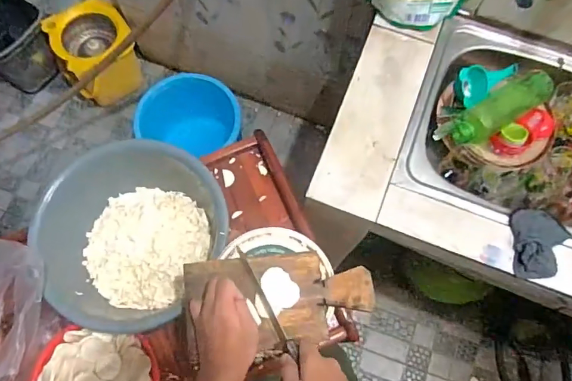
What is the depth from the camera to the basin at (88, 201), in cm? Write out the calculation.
Edge pixels: (27, 235), (228, 235)
True span across the view ≈ 34.7 cm
Apparent span = 228 − 27 = 201 px
Focal length ≈ 430 px
Distance from the camera = focal length × true span ÷ apparent span = 430 × 34.7 ÷ 201 = 74.2 cm
